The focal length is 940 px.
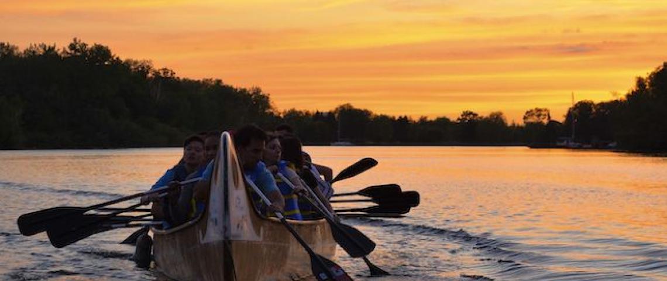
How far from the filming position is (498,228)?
21891 millimetres

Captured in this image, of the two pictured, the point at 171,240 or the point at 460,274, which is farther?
the point at 460,274

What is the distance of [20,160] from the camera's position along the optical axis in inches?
2857

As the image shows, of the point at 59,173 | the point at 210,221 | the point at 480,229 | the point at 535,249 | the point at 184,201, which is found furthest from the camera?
the point at 59,173

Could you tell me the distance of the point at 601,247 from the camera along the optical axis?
1808 cm

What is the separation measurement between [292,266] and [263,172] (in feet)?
4.24

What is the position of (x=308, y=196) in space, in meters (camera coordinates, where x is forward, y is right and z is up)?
(12.41, -0.33, -0.75)

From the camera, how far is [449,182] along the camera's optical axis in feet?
150

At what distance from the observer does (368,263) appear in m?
14.5

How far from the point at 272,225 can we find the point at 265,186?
607 millimetres

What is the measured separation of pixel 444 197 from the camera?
33688mm

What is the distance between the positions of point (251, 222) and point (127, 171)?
1804 inches

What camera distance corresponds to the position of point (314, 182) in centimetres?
1412

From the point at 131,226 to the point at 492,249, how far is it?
761 centimetres

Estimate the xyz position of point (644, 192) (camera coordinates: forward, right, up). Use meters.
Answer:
(37.16, 12.29, -2.05)

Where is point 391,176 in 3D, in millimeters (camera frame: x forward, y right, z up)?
(53344, 3304, -2042)

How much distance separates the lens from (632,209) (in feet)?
91.9

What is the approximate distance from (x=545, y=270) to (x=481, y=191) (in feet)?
74.2

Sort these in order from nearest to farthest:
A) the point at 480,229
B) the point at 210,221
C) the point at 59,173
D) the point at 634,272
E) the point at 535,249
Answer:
the point at 210,221 < the point at 634,272 < the point at 535,249 < the point at 480,229 < the point at 59,173

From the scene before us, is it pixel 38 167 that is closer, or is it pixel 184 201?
pixel 184 201

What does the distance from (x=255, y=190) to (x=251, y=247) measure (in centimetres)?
73

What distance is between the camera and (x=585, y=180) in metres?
47.4

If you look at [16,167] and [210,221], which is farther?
[16,167]
